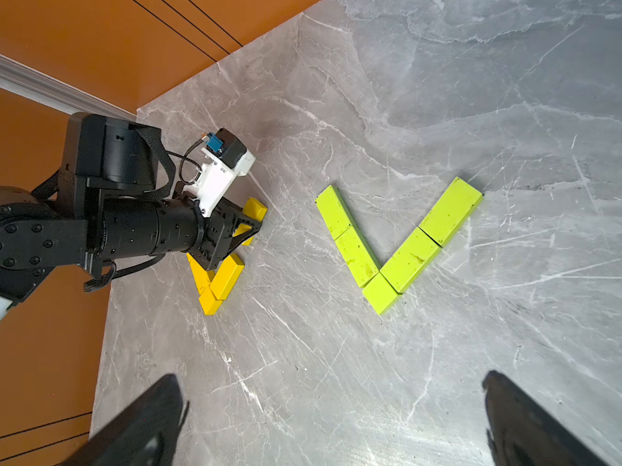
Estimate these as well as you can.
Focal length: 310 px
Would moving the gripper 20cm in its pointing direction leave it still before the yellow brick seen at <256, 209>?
yes
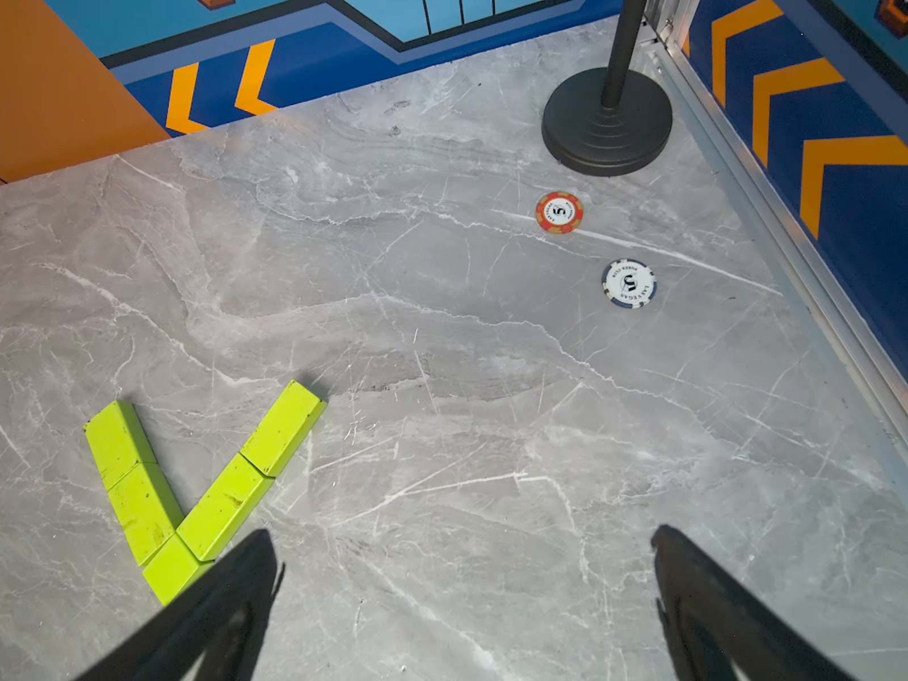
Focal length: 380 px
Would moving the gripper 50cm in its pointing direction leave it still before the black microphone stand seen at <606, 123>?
no
